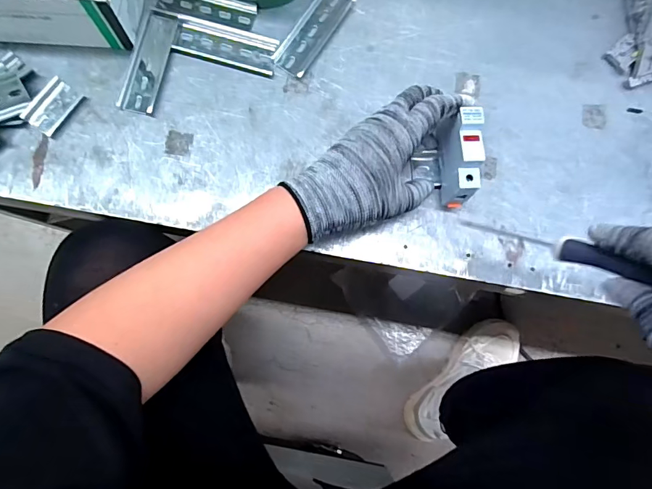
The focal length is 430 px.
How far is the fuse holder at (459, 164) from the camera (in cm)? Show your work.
Edge pixels: (460, 108), (463, 204)
Real size ≈ 8.3 cm
Size in the image = sqrt((463 - 460)^2 + (204 - 108)^2) = 96 px
Distance from the camera = focal length * real size / size in the image = 430 * 8.3 / 96 = 37.2 cm
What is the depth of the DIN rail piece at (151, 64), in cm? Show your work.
Edge pixels: (164, 14), (133, 112)
Real size ≈ 10.0 cm
Size in the image = sqrt((164 - 133)^2 + (112 - 14)^2) = 103 px
Distance from the camera = focal length * real size / size in the image = 430 * 10.0 / 103 = 41.7 cm
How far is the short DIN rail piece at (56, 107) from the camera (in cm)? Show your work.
Edge pixels: (69, 86), (33, 128)
Real size ≈ 5.3 cm
Size in the image = sqrt((69 - 33)^2 + (128 - 86)^2) = 55 px
Distance from the camera = focal length * real size / size in the image = 430 * 5.3 / 55 = 41.4 cm
